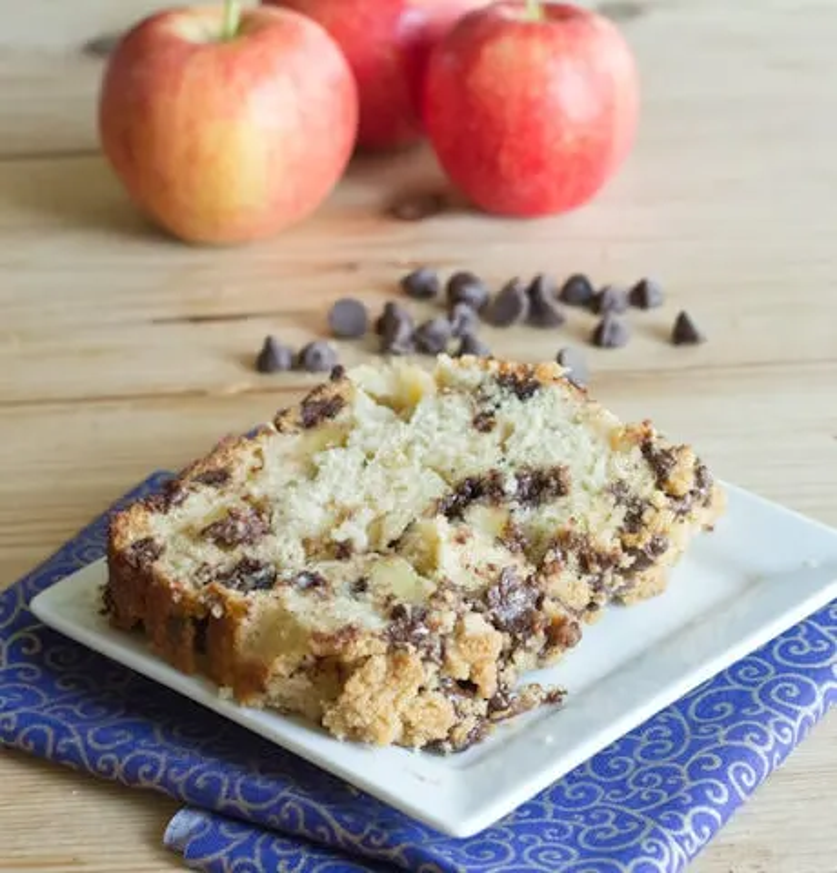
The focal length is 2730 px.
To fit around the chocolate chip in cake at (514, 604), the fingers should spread 13 millimetres.
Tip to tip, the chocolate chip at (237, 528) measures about 13 millimetres.
